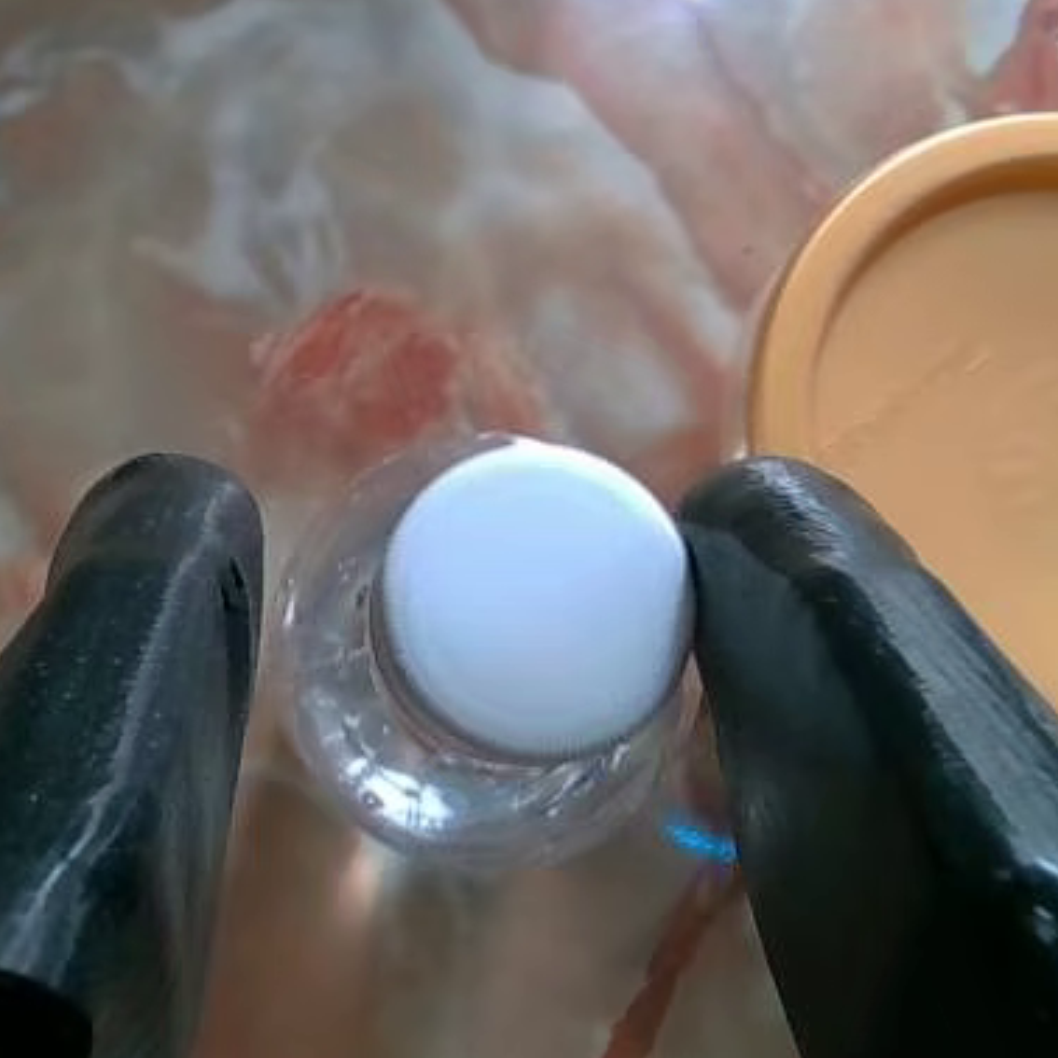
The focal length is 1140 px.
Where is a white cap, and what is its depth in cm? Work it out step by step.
Position in the image: (535, 566)
Edges: (535, 443), (535, 754)
Span in pixels = 754 - 443 = 311 px
True span ≈ 2.6 cm
Depth = focal length * true span / span in pixels = 1140 * 2.6 / 311 = 9.5 cm
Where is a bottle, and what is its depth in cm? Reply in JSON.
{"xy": [485, 614], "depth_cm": 9.4}
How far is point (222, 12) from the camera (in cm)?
26.0
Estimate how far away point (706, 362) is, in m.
0.25
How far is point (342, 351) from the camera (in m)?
0.24
